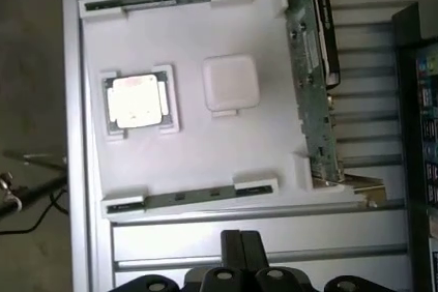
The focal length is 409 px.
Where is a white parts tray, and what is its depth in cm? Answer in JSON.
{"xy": [190, 157], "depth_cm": 35.3}
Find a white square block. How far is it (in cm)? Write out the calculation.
Pixel: (230, 83)
Edge pixels: (204, 87), (258, 82)
Size in pixels = √((258 - 204)² + (87 - 82)²) = 54 px
Physical size ≈ 2.8 cm
Distance from the camera = focal length · physical size / size in pixels = 409 · 2.8 / 54 = 21.2 cm
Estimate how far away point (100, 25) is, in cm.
36.0
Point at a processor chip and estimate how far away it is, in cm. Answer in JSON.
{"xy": [135, 100], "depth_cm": 34.3}
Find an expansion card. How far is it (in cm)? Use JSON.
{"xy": [313, 85], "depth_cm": 30.2}
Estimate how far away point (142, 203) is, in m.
0.333
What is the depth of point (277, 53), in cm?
35.6
